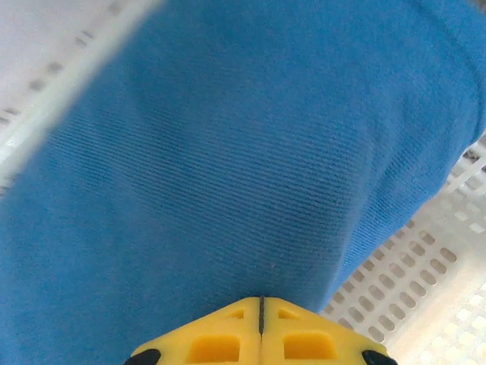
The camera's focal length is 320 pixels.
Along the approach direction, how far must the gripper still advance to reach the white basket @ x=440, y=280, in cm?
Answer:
About 8.4 centimetres.
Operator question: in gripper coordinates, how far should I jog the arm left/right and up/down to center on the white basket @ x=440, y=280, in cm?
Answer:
Right 11.0 centimetres, down 6.0 centimetres.
